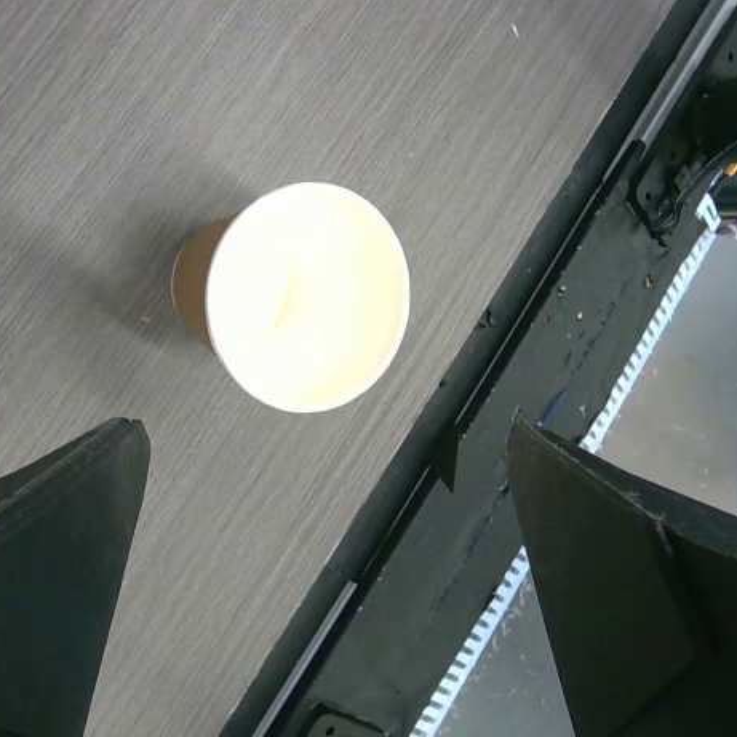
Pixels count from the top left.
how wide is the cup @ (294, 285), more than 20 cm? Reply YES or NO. NO
